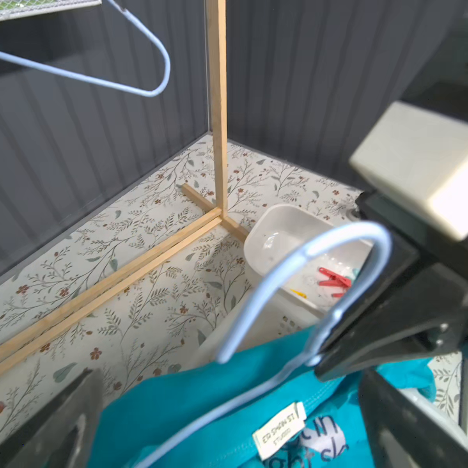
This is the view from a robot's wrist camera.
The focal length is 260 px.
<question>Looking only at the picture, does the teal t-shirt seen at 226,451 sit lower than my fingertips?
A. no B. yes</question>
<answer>B</answer>
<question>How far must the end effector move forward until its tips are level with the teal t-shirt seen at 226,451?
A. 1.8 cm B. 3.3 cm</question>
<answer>B</answer>
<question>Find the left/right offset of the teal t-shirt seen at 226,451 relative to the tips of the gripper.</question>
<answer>left 0.1 cm</answer>
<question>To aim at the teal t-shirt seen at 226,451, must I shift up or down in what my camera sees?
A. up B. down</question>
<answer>B</answer>
